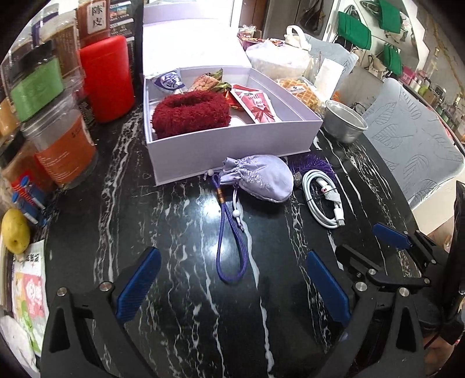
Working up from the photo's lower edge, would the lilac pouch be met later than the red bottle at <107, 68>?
no
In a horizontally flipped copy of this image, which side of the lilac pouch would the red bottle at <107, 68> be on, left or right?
right
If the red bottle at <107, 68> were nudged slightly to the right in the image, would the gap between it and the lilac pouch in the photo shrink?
yes
